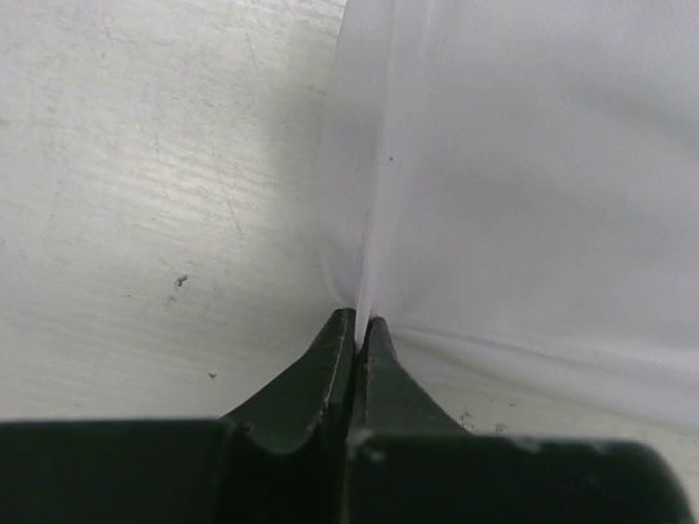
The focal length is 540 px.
what depth is the surface at [159, 232] at
Use cm. 14.9 cm
what depth is the surface at [612, 312] at
Use cm. 15.5 cm
what depth is the surface at [386, 13] at
Use cm. 12.9 cm
what depth is the surface at [51, 22] at
Use cm. 13.1 cm
what depth is the surface at [292, 145] at
Use cm. 14.1 cm
